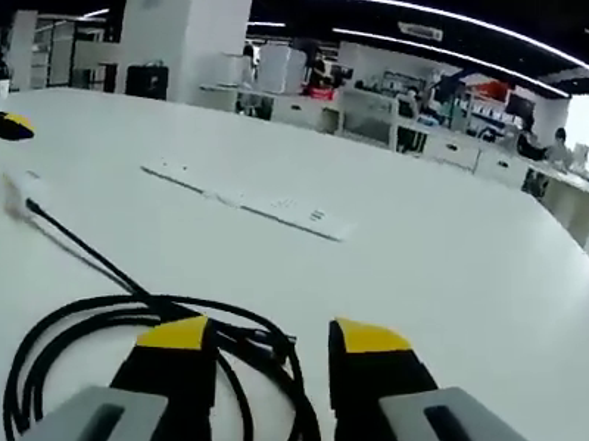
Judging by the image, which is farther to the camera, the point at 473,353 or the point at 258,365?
the point at 473,353

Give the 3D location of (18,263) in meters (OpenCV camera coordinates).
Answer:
(-0.216, 0.042, 0.173)

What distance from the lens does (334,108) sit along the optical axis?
7.316 feet

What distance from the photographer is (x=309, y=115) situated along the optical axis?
2238mm

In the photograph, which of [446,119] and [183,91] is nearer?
[183,91]

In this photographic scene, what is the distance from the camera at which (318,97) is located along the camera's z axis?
109.45 inches

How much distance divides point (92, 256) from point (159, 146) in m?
0.361

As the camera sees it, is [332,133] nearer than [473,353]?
No

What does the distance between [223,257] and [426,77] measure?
596.4 centimetres

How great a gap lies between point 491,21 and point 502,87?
5.584 ft

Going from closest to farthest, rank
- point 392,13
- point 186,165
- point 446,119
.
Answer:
1. point 186,165
2. point 392,13
3. point 446,119

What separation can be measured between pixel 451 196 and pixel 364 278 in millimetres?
372

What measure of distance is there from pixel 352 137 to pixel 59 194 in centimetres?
191.8

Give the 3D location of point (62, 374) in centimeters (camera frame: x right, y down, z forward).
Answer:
(-12.1, 8.8, 11.7)

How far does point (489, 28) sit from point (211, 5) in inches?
165.48

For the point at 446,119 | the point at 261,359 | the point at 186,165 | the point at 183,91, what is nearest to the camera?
the point at 261,359

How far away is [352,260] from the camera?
0.937 feet

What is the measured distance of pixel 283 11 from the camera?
4924 millimetres

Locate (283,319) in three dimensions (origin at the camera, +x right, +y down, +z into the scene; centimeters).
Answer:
(-0.7, 6.7, 20.2)

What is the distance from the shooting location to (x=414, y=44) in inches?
185.57

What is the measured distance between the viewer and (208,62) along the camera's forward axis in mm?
2810

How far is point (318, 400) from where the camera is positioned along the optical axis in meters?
0.148

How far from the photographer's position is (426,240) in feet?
1.148
